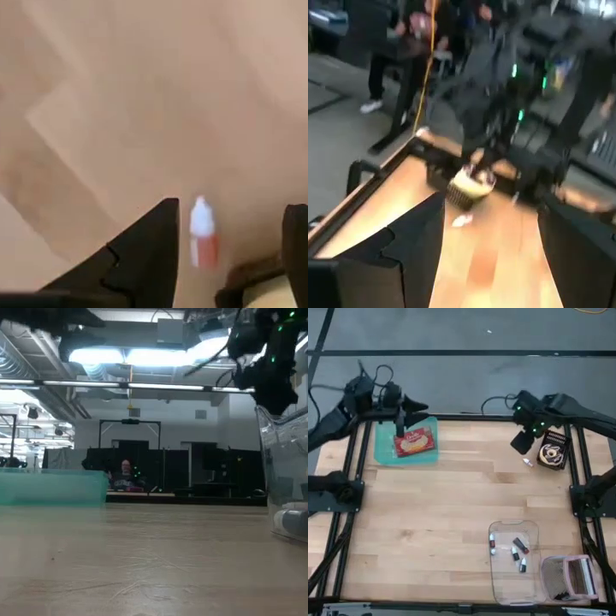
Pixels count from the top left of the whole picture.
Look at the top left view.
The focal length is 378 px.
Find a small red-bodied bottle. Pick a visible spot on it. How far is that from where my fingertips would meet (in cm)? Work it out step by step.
Where the fingertips would meet: pixel (235, 214), depth: about 10.9 cm
Small red-bodied bottle: pixel (200, 233), depth: about 27.0 cm
Forward = object depth - fingertip depth = 27.0 - 10.9 = 16.1 cm
Right of the fingertips: about -0.9 cm
Down from the fingertips: about 4.1 cm
Distance = sqrt(forward^2 + right^2 + down^2) = sqrt(16.1^2 + (-0.9)^2 + 4.1^2) = 16.6 cm
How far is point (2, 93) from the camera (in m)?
0.254
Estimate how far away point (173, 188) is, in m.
0.268
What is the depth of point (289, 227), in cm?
9.5
